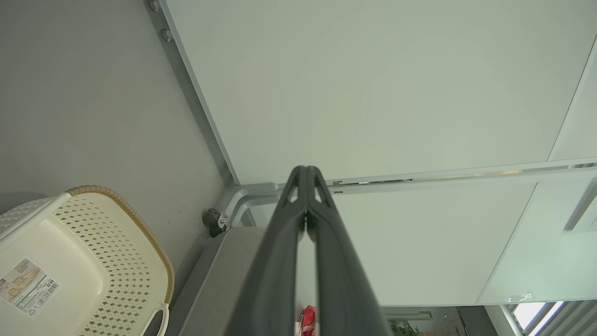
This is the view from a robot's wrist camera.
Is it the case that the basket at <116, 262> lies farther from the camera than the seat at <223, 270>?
Nope
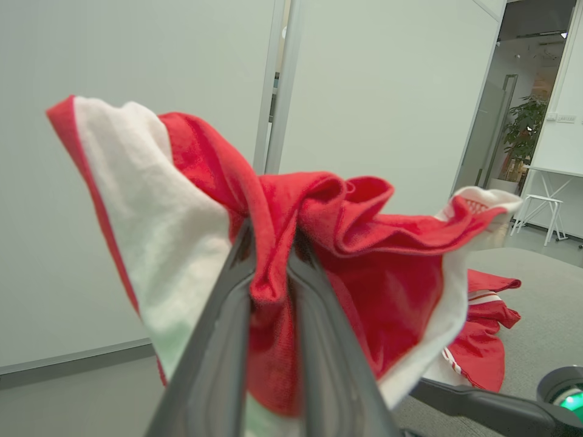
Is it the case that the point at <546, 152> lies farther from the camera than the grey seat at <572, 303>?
Yep
